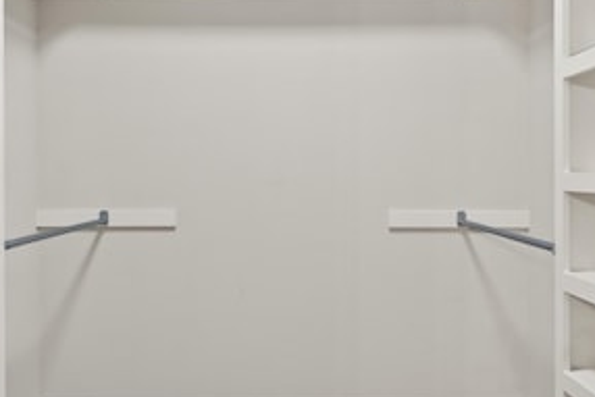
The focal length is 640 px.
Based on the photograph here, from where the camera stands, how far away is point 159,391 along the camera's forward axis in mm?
2717

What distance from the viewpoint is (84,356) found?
2705mm

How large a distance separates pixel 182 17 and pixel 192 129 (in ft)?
1.56

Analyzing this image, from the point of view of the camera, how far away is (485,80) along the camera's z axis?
2682 millimetres

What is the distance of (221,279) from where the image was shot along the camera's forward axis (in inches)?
107

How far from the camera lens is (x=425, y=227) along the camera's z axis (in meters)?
2.69

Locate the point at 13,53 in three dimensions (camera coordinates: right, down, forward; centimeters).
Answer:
(-109, -56, 240)

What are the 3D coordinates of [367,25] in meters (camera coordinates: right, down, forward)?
(0.29, -0.73, 2.66)

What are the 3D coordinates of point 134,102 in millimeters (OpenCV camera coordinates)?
(-692, -408, 2665)

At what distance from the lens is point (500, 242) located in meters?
2.71

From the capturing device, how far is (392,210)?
2695 millimetres

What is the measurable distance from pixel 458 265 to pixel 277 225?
0.78 metres

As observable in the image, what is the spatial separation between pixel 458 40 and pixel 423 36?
5.9 inches

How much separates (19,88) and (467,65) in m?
1.82

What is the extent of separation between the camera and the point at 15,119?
2.43m

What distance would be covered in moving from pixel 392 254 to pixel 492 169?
55 cm

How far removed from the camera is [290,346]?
8.93ft

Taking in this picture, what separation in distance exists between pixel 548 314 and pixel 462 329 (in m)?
0.36
